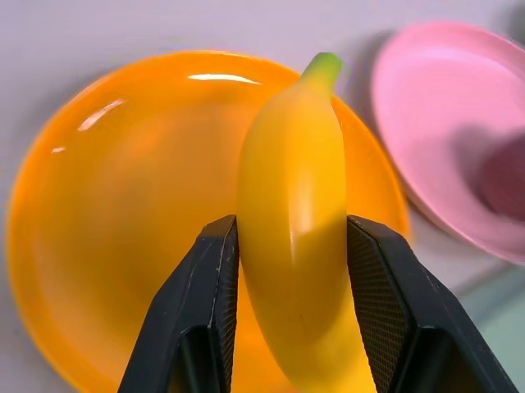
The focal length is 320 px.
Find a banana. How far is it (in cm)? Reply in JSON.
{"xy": [292, 178], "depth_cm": 9.1}
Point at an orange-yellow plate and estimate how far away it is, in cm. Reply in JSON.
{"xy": [125, 175], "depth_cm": 17.3}
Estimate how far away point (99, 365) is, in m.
0.13
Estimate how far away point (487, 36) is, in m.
0.27
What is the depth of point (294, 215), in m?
0.09
